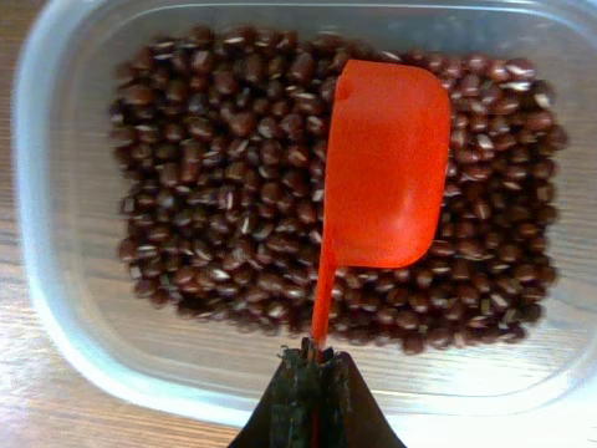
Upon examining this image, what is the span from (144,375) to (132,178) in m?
0.113

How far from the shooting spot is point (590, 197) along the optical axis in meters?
0.149

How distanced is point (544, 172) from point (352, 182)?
65mm

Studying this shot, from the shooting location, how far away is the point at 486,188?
126 mm

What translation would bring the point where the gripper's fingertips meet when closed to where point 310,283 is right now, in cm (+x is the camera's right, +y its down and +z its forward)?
(-0.2, -1.6, 3.4)

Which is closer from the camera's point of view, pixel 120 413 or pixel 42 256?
pixel 42 256

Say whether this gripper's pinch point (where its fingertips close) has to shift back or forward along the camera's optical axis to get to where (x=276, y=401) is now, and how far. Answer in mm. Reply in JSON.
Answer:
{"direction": "back", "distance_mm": 27}

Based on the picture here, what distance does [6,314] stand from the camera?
0.208 metres

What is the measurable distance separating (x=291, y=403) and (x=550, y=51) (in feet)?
0.504

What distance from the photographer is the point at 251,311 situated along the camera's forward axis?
13.4 cm

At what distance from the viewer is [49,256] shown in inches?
4.66

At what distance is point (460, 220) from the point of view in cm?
12.7

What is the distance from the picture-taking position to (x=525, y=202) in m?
0.122

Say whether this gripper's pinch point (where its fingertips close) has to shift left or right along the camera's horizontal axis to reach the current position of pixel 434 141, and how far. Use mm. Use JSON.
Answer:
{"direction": "right", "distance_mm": 29}

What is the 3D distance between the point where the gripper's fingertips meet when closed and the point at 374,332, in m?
0.039

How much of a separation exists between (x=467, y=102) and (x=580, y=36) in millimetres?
64

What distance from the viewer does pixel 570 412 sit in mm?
162

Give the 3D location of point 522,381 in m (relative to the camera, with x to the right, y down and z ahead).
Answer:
(0.095, 0.067, 0.164)

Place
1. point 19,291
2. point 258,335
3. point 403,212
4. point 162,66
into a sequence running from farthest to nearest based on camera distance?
point 19,291 > point 258,335 > point 162,66 > point 403,212

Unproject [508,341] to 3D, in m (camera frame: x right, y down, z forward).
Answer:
(0.065, 0.036, 0.120)

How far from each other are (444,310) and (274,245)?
0.058 meters

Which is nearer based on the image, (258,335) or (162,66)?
(162,66)

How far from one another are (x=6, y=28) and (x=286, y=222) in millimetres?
165

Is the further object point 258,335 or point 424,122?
point 258,335

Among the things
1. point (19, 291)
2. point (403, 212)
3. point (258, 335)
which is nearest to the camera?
point (403, 212)

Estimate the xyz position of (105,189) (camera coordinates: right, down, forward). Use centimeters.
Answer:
(-8.8, -1.6, 19.0)

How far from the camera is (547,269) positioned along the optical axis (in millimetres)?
116
